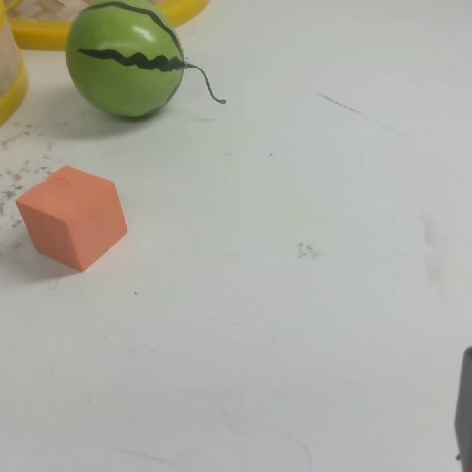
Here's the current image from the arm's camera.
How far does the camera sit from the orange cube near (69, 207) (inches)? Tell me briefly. The distance from the camera to the orange cube near (69, 207) is 11.6 in.
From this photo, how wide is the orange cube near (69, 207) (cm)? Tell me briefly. The orange cube near (69, 207) has a width of 5.4 cm.
